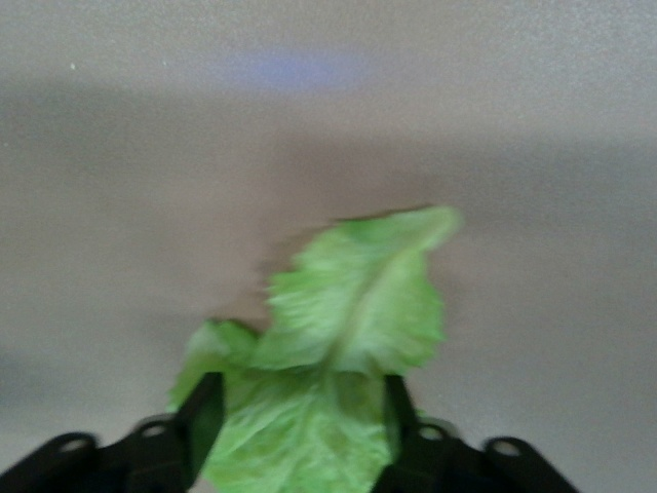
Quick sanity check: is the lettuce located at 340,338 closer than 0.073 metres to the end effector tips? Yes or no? yes
